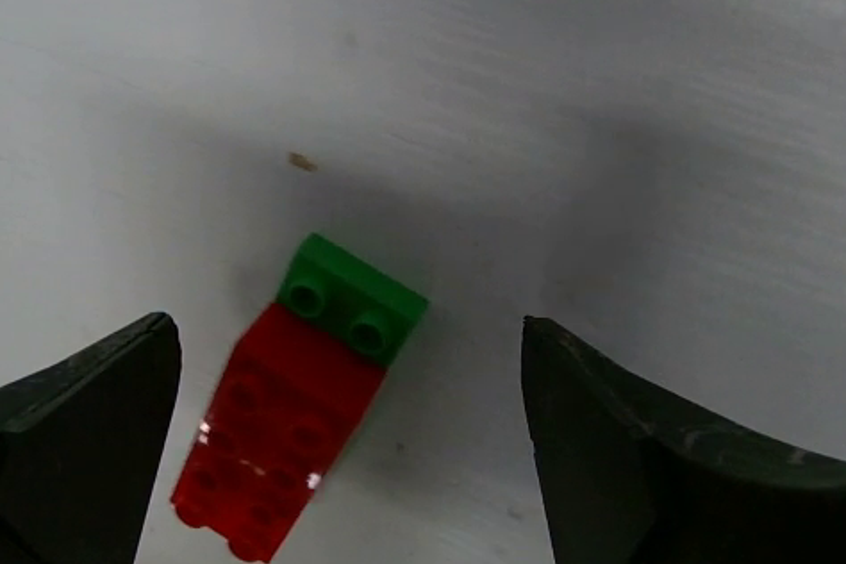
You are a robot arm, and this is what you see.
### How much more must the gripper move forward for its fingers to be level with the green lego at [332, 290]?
0.4 inches

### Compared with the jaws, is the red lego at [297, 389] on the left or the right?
left

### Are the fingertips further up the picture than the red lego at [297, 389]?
yes

